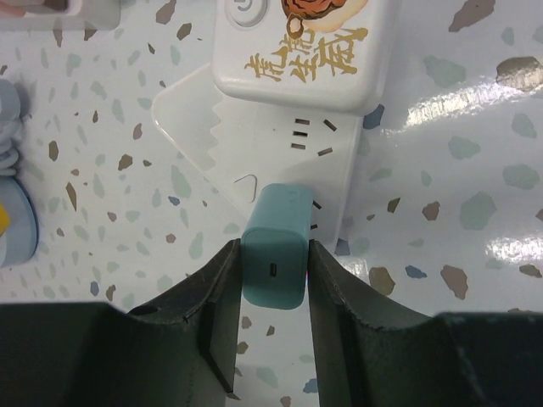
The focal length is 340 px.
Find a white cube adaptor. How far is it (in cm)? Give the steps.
Location: (306, 54)
Edge pixels: (214, 44), (388, 58)
Span in pixels = √((388 - 214)² + (58 - 44)²) = 175 px
Actual span ≈ 6.2 cm
Depth = focal length · actual span / span in pixels = 340 · 6.2 / 175 = 12.0 cm
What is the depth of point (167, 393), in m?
0.061
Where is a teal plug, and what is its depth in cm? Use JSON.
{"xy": [276, 236], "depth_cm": 13.0}
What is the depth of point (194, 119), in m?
0.191
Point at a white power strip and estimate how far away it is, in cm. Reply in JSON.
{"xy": [253, 146], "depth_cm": 18.6}
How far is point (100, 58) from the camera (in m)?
0.264
